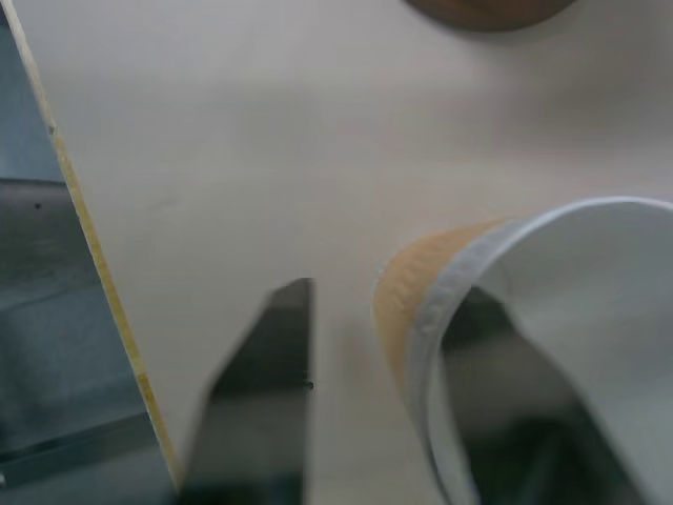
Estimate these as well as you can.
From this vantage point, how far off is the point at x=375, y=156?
15.7 centimetres
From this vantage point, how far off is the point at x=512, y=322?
7.3 centimetres
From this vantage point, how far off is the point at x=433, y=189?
16.1 centimetres
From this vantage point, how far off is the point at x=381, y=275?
16.0 centimetres
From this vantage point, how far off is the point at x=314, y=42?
14.9 centimetres
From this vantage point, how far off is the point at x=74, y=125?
14.1 centimetres
